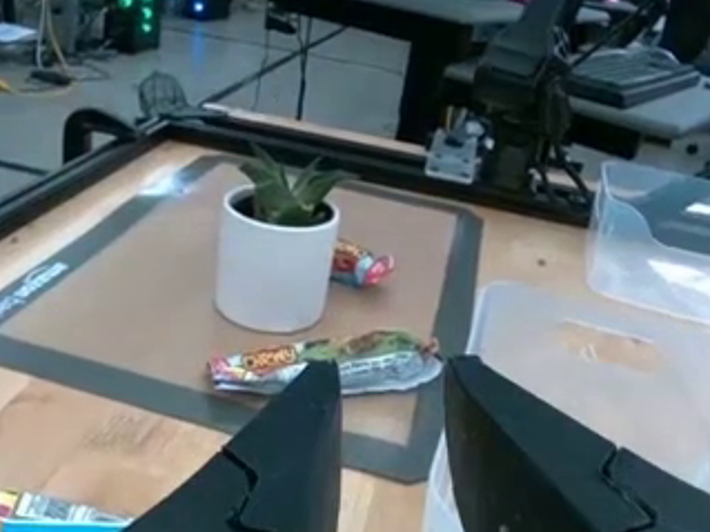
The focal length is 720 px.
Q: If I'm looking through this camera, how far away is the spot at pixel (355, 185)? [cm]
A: Approximately 73.9 cm.
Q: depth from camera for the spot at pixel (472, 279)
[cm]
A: Approximately 58.6 cm.
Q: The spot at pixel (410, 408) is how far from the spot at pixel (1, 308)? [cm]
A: Approximately 25.6 cm.
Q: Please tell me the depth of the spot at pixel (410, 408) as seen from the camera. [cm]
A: Approximately 41.5 cm.
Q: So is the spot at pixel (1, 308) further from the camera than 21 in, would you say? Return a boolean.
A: False
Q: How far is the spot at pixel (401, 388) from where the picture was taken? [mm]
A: Approximately 425 mm.
